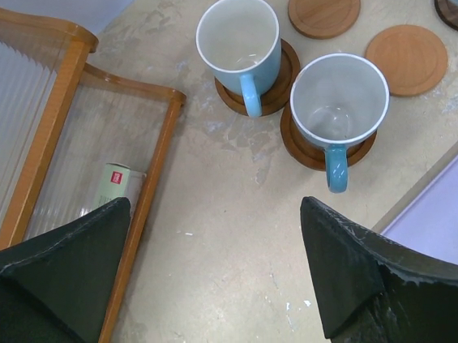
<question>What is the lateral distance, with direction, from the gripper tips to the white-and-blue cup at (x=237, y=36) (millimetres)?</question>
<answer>right 17</answer>
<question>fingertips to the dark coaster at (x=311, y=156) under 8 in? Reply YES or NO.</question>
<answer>NO</answer>
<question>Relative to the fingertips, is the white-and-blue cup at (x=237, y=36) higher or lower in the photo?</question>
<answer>higher</answer>
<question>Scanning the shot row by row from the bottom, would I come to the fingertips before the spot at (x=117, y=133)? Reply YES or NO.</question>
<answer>YES</answer>
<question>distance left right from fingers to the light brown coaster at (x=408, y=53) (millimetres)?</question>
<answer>right 219</answer>
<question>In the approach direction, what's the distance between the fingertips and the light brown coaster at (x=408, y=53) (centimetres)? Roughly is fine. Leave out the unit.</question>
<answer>25</answer>
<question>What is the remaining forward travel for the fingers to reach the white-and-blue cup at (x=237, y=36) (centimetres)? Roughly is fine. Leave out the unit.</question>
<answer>26</answer>
